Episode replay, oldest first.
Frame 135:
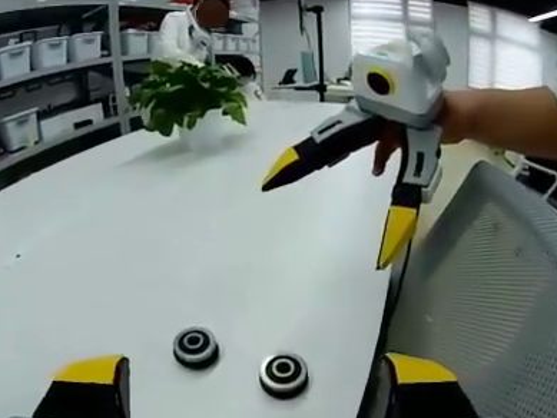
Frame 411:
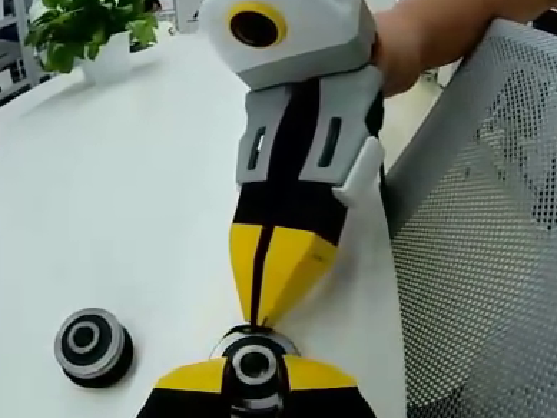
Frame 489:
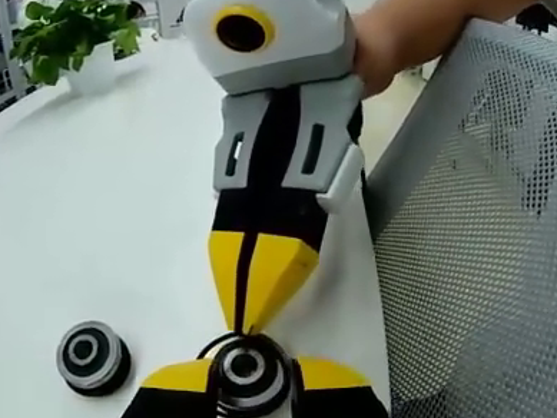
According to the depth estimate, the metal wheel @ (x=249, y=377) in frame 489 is 12.5 cm from the camera.
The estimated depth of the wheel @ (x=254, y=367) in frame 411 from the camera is 12.0 cm.
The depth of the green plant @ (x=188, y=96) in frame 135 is 81.6 cm.
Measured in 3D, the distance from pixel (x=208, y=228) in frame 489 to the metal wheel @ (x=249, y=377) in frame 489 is 13.3 cm.
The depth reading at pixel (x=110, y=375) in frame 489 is 12.1 cm.
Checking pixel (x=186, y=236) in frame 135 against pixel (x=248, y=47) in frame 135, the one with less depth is pixel (x=186, y=236) in frame 135.
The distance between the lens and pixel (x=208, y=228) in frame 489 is 23.4 cm.
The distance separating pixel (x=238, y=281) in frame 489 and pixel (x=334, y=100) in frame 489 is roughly 9.6 cm.
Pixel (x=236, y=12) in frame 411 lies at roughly 10.9 cm from the camera.
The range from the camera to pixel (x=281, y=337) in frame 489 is 16.2 cm.
